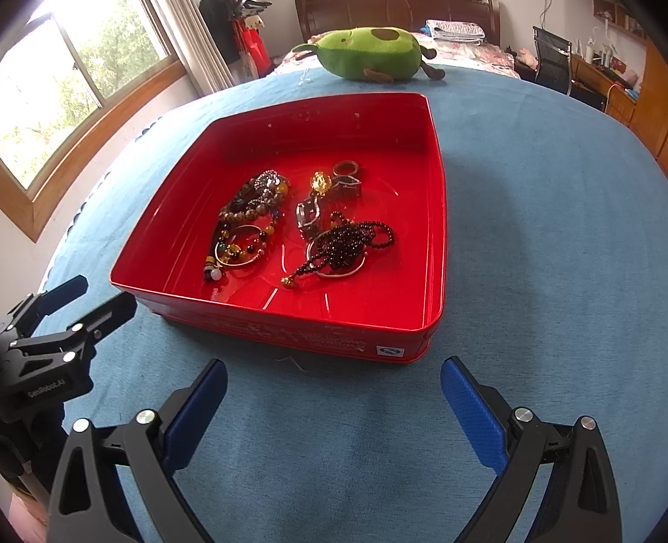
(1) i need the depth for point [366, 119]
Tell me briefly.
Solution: About 0.24 meters from the camera.
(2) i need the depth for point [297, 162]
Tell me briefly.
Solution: About 0.29 meters from the camera.
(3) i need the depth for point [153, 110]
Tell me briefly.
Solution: About 1.17 meters from the camera.
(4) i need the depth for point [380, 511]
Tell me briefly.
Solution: About 0.11 meters from the camera.
